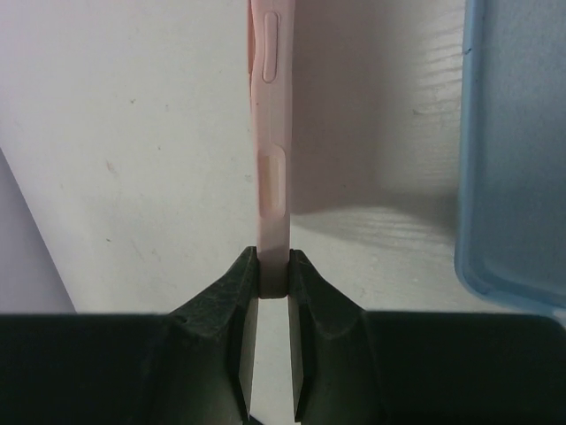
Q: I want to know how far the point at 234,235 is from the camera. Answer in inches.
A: approx. 9.5 inches
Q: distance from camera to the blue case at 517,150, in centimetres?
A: approx. 11.3 centimetres
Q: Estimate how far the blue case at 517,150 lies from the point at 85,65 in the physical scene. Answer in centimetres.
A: approx. 32.9 centimetres
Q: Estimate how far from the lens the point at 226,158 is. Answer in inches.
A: approx. 8.5 inches
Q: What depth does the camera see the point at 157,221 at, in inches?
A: approx. 12.5 inches
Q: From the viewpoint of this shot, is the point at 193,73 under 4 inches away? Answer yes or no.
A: no
